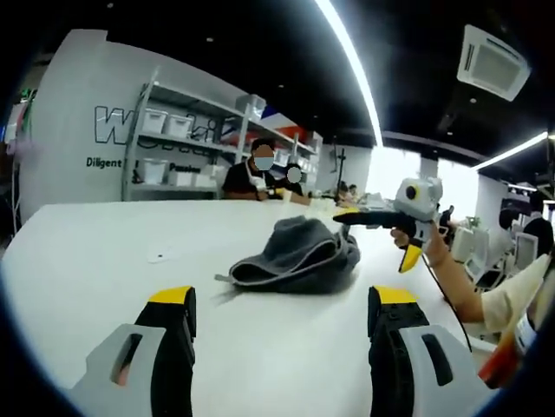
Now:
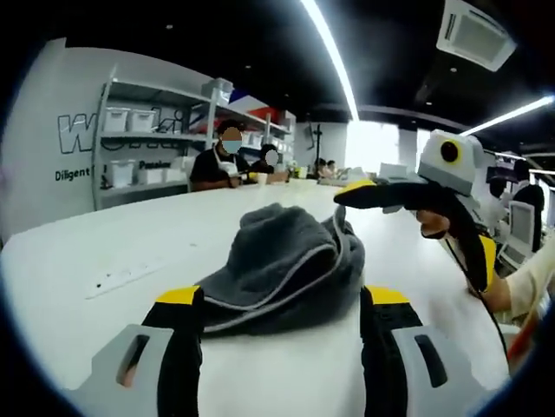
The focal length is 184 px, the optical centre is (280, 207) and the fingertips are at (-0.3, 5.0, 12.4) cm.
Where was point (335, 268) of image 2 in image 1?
[334, 256]
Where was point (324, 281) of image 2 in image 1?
[327, 264]
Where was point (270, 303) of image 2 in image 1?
[292, 272]
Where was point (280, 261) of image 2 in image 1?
[301, 249]
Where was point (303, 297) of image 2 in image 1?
[312, 270]
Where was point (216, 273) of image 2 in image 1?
[256, 256]
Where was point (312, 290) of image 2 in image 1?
[318, 267]
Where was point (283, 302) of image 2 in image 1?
[299, 271]
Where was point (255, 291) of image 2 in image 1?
[283, 266]
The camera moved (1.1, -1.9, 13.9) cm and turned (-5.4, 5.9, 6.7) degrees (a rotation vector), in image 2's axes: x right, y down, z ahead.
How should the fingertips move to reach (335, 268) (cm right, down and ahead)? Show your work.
Same point in image 1: (334, 256)
Lens distortion: small
Without the rotation = (334, 256) rotated by (5.4, -5.9, -6.7) degrees = (317, 232)
Disparity in y = 232 − 268 = -36 px
Pixels from centre = 232 − 207 = 25 px
Depth = (focal length × move down − pixels from centre × move ahead) / disparity = (184 × (-1.9) − 25 × 13.9) / (-36) = (-349.6 − 347.5) / (-36) = -697.1 / (-36) = 19.4 cm
Right of the camera ≈ 6.1 cm
Down from the camera ≈ 6.8 cm
From the fingertips = (right, down, depth) − fingertips = (6.1, 6.8, 19.4) − (-0.3, 5.0, 12.4) = (6.4, 1.8, 7.0) cm
Between the fingers? no
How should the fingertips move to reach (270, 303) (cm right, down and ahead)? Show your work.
Same point in image 1: (292, 272)
Lens distortion: too large to triangulate
Depth ≈ 17.0 cm
Right of the camera ≈ -1.1 cm
Down from the camera ≈ 9.8 cm
From the fingertips = (right, down, depth) − fingertips = (-1.1, 9.8, 17.0) − (-0.3, 5.0, 12.4) = (-0.8, 4.8, 4.6) cm
Between the fingers? no
